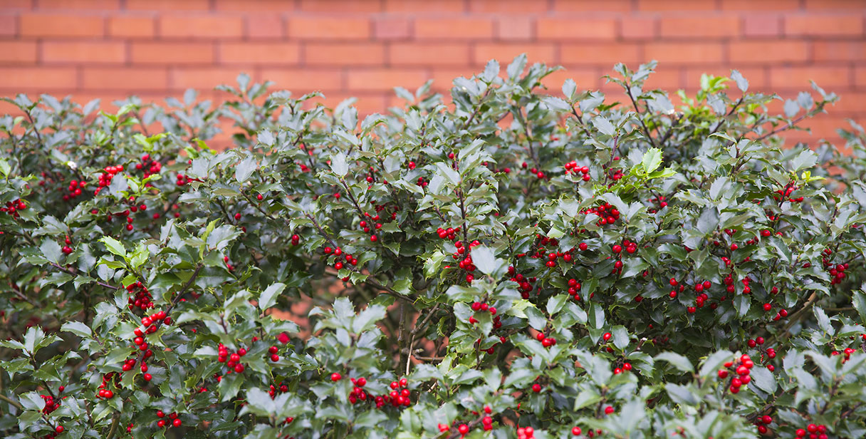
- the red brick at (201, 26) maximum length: 0.21 metres
